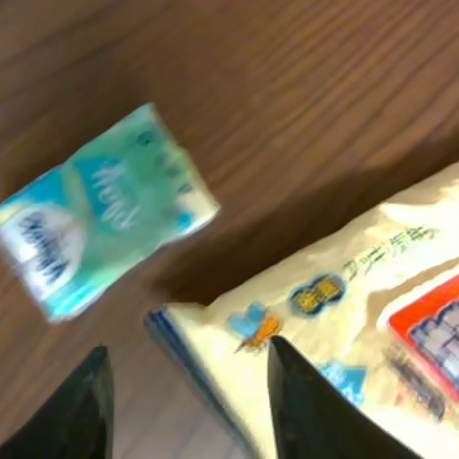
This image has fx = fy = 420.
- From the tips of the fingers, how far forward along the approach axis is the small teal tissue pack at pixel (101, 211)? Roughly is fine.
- The fingertips would come level with the small teal tissue pack at pixel (101, 211) after a forward move of 7 cm.
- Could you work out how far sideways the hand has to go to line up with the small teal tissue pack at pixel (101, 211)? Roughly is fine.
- The side-to-side move that centers the gripper on the small teal tissue pack at pixel (101, 211) is 3 cm left.
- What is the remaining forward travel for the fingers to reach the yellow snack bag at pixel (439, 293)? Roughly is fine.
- Moving straight along its axis, the tool tip reaches the level of the yellow snack bag at pixel (439, 293) after 6 cm.
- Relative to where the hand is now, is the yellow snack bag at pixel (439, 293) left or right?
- In the photo, the yellow snack bag at pixel (439, 293) is found to the right of the gripper.
